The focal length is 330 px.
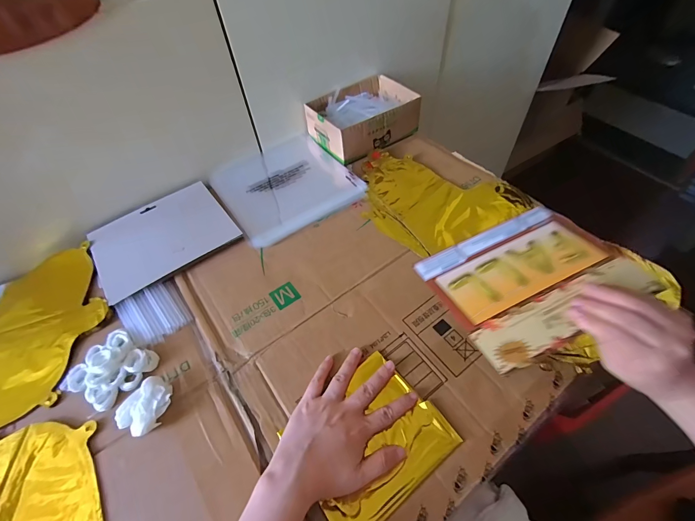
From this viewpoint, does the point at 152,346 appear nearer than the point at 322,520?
No

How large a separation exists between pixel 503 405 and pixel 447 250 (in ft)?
0.598

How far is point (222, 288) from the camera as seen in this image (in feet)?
1.519

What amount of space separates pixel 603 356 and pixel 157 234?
58.8cm

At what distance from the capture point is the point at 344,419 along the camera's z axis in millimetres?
332

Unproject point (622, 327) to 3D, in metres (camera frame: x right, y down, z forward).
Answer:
(0.239, 0.058, 0.289)

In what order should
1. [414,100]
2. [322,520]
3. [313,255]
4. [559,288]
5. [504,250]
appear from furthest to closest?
1. [414,100]
2. [313,255]
3. [504,250]
4. [559,288]
5. [322,520]

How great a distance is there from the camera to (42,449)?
13.65 inches

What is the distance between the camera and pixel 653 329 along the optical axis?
11.11 inches

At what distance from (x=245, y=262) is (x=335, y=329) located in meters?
0.175

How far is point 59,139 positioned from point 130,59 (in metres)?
0.198

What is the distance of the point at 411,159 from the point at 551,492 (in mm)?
1436

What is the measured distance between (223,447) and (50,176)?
484 mm

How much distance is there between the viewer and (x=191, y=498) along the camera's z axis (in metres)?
0.316

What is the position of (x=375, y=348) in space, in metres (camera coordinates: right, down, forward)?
(0.034, 0.106, 0.399)

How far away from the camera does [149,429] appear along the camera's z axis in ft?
1.141

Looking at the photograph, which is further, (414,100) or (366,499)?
(414,100)

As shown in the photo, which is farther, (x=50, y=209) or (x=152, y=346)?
(x=50, y=209)

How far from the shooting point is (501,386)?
367 millimetres

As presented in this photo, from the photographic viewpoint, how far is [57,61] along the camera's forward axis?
522 millimetres

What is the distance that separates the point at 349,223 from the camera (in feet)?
1.731

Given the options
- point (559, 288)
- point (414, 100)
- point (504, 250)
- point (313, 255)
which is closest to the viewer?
point (559, 288)

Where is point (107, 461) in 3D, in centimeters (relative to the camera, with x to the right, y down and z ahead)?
(-24.5, 20.5, 33.9)
